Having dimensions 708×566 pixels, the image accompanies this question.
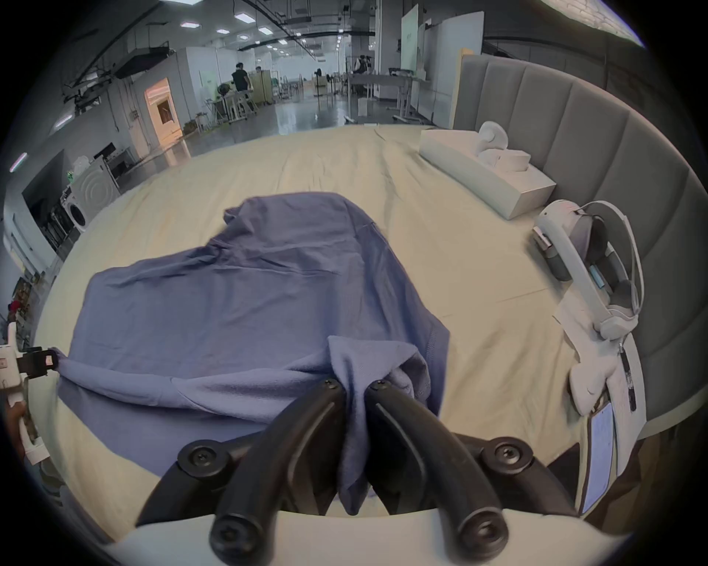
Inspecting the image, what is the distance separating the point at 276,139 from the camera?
1.836ft

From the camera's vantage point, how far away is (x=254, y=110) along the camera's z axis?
3.79 m

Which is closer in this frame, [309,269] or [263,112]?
[309,269]

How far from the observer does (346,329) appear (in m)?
0.19

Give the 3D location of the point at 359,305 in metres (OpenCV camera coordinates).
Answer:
(0.006, 0.022, 0.209)

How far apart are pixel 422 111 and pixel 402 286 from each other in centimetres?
399.0

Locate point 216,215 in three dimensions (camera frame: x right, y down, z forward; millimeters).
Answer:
(-243, -119, 308)

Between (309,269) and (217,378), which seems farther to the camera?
(309,269)

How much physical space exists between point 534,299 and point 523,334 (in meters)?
0.06

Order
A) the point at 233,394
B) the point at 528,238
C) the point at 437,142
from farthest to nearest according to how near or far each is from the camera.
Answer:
the point at 437,142 > the point at 528,238 > the point at 233,394

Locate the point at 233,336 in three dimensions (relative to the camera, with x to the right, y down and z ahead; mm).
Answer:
(-122, 55, 187)

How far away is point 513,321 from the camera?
192 millimetres

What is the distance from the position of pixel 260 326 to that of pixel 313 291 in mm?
67

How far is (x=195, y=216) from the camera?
0.31 meters

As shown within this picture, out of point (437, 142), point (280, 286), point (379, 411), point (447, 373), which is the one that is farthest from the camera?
point (437, 142)

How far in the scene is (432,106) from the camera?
7.503ft

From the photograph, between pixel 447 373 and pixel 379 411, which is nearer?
pixel 379 411

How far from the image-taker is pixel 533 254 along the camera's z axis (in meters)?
0.25

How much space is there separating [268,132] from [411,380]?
3.48m

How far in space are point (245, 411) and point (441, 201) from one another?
38.2cm

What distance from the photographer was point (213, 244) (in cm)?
23.4

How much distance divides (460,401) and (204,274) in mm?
324

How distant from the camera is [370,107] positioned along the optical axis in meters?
2.92
